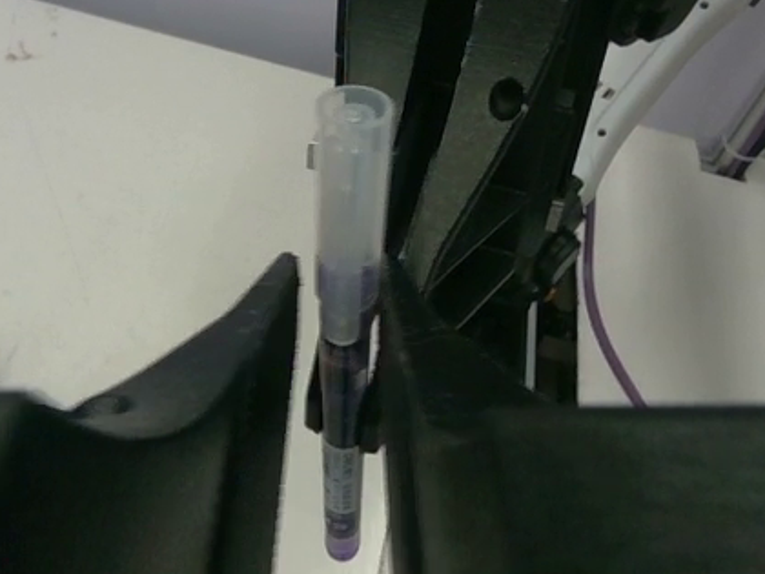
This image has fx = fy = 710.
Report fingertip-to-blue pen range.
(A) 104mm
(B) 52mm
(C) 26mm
C
